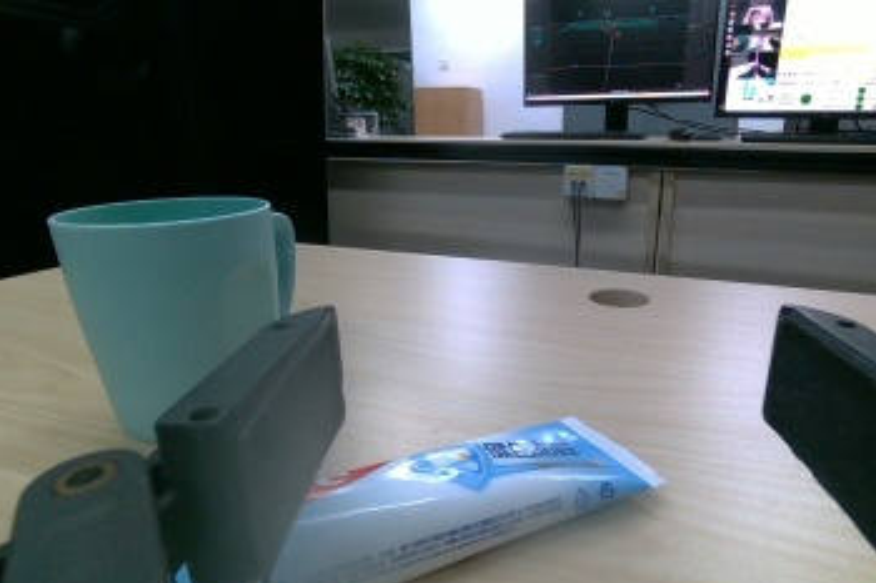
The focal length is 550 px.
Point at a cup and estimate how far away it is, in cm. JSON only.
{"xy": [178, 263], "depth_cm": 21.6}
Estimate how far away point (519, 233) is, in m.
1.558
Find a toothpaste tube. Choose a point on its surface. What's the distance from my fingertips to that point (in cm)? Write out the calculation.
Where the fingertips would meet: pixel (550, 331), depth: about 11.2 cm
Toothpaste tube: pixel (421, 509), depth: about 16.6 cm
Ahead = object depth - fingertip depth = 16.6 - 11.2 = 5.4 cm
Right of the fingertips: about -3.5 cm
Down from the fingertips: about 5.8 cm
Total distance = sqrt(ahead^2 + right^2 + down^2) = sqrt(5.4^2 + (-3.5)^2 + 5.8^2) = 8.7 cm
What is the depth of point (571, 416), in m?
0.264
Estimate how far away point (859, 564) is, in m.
0.175
